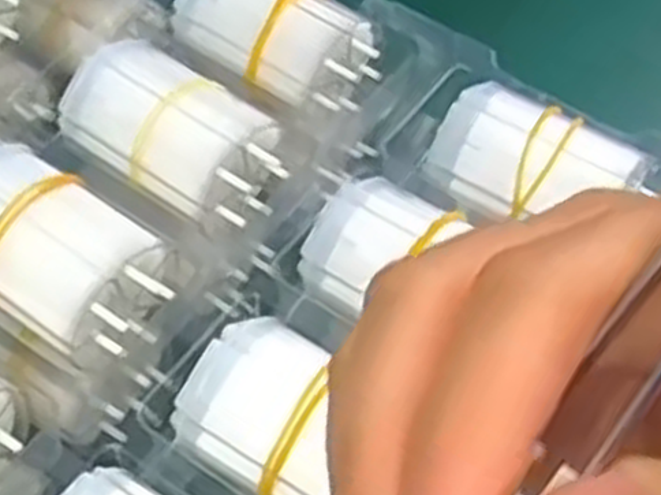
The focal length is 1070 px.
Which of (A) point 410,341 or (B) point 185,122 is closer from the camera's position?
(A) point 410,341

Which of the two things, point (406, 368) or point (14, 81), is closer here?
point (406, 368)

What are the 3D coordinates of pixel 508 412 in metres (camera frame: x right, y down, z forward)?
(0.023, 0.021, 0.138)

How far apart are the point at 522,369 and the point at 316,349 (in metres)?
0.13

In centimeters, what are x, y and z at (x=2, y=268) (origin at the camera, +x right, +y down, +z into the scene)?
(-8.2, 0.5, 27.1)

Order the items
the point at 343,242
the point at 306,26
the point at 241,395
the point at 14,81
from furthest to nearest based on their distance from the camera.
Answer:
the point at 14,81 > the point at 306,26 > the point at 343,242 > the point at 241,395

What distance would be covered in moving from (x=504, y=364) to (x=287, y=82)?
0.20m

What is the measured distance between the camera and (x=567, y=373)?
0.455 ft

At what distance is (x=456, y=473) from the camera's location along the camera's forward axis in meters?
0.14

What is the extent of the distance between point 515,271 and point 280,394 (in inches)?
4.76

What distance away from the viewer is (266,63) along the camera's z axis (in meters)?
0.32

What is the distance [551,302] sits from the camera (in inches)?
5.54

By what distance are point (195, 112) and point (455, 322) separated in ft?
0.57

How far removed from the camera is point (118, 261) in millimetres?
273

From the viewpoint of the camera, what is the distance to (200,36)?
0.33m

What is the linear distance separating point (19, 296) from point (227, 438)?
0.07 meters

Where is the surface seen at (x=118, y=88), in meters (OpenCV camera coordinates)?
(-0.060, -0.045, 0.305)

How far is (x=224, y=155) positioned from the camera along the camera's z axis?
294 millimetres

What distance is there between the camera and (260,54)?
12.72 inches

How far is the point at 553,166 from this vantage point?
0.29m

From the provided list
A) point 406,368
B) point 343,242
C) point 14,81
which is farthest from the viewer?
point 14,81

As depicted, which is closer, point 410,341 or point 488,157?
point 410,341

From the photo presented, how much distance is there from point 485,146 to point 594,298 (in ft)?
0.53
